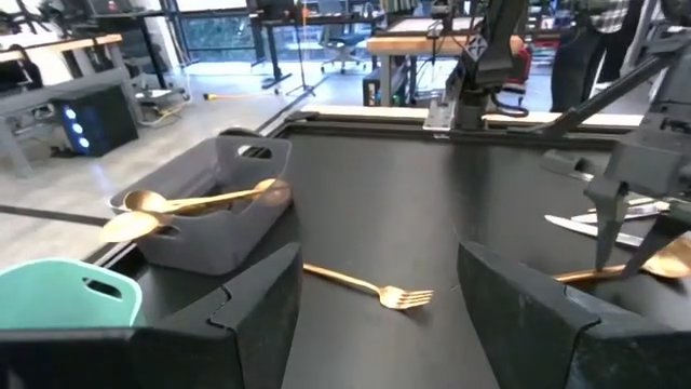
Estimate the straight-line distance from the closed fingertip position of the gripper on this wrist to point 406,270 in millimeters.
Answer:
268

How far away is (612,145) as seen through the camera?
22.87 inches

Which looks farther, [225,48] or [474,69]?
[225,48]

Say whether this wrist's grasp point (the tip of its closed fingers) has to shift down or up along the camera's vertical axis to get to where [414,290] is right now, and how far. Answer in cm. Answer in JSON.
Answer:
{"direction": "down", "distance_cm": 7.1}

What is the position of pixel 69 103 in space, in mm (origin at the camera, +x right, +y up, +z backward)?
(-2129, 721, -2637)

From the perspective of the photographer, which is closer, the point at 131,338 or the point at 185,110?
the point at 131,338

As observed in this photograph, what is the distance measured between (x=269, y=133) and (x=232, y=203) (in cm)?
26.2

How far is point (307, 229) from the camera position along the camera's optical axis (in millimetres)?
440

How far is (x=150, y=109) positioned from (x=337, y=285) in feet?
12.728

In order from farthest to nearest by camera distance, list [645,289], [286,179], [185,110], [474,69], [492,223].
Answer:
1. [185,110]
2. [474,69]
3. [286,179]
4. [492,223]
5. [645,289]

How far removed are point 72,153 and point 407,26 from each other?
293.4 centimetres

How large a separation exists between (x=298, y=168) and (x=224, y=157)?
0.403 ft

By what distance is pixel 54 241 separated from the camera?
189.9 cm

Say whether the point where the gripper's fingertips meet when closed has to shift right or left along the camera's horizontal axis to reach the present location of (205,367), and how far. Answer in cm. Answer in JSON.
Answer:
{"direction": "left", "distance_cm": 3.1}

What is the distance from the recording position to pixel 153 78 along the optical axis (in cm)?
389.5

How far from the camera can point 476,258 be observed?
0.304ft

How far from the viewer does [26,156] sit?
9.556 feet

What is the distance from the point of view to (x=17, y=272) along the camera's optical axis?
0.279 m

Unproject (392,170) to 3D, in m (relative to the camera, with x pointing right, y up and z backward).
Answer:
(0.070, 0.044, -0.561)

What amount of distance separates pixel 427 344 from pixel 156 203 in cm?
30.4

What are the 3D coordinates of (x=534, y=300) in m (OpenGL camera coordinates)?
(0.037, -0.020, -0.069)

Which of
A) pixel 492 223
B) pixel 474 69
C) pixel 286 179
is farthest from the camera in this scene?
pixel 474 69

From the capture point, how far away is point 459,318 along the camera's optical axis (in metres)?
0.309

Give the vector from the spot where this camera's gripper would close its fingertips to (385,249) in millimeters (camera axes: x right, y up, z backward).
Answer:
(32, -39, -288)

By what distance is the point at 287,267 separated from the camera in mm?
87

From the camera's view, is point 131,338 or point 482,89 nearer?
point 131,338

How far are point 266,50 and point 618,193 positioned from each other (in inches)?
183.10
